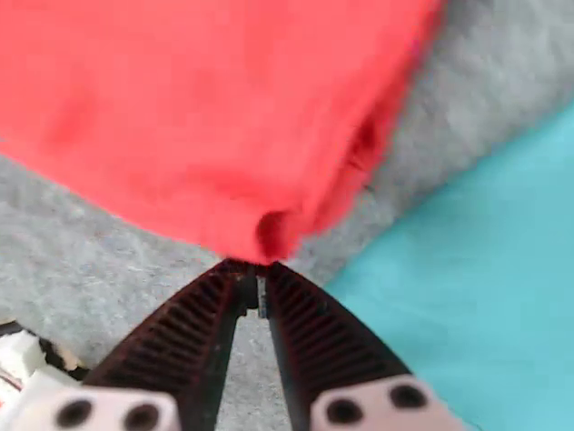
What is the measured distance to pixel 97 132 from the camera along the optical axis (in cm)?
16.4

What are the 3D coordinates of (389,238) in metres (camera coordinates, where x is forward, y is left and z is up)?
(0.158, -0.039, -0.009)

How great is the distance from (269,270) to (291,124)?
0.054 meters

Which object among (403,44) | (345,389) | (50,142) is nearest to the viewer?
(345,389)

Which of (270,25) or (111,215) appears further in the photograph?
(111,215)

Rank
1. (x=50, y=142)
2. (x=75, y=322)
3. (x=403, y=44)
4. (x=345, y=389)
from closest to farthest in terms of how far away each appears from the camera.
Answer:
(x=345, y=389)
(x=403, y=44)
(x=50, y=142)
(x=75, y=322)

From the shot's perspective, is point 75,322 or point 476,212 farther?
point 75,322

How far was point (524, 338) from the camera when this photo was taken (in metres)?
0.167

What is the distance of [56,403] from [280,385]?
7.12 inches

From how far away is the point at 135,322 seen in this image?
22.4 cm

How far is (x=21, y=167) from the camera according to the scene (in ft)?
0.584

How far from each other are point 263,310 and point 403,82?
87mm

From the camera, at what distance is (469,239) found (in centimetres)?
14.7

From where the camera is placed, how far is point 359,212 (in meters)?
0.168

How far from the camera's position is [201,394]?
0.274 ft

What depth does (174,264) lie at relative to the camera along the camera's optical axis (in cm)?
19.6

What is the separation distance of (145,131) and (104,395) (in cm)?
11.0

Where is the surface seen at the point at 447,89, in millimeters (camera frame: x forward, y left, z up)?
(138, -53, 42)

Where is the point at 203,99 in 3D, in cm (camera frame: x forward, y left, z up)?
(15.1, 3.1, 4.3)

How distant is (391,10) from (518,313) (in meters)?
0.120

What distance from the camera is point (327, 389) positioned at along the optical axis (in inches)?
3.22

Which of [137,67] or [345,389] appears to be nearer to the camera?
[345,389]

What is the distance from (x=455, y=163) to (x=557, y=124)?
0.034 meters
